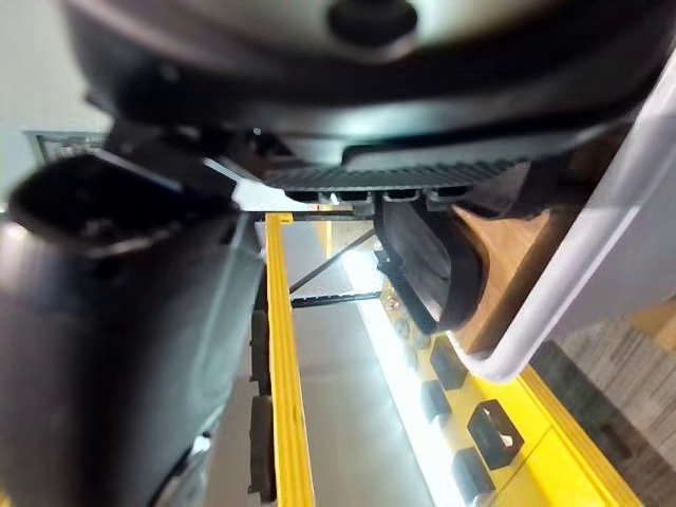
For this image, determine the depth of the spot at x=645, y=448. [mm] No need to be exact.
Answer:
688 millimetres
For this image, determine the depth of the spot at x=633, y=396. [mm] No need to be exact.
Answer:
715 millimetres
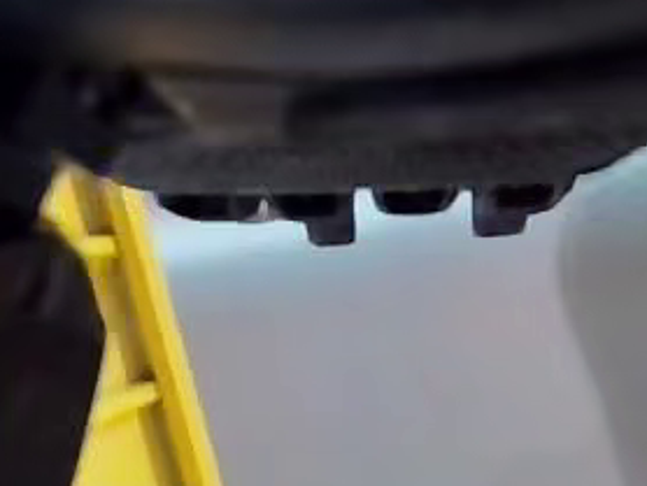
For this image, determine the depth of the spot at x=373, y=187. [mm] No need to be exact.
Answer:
78 millimetres
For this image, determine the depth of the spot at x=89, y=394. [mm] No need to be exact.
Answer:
73 millimetres
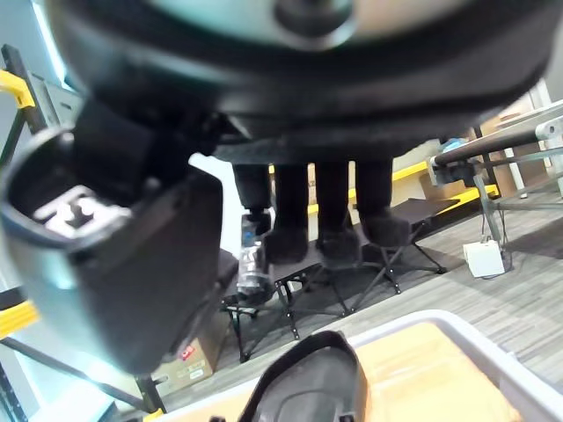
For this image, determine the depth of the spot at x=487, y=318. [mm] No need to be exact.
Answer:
1132 millimetres
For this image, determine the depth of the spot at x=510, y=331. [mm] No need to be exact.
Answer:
1019 millimetres
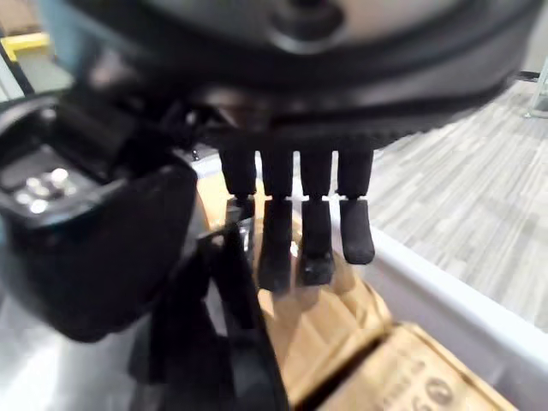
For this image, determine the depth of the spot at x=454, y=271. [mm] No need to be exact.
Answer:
777 millimetres
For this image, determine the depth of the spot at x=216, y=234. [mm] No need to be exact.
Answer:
83 millimetres
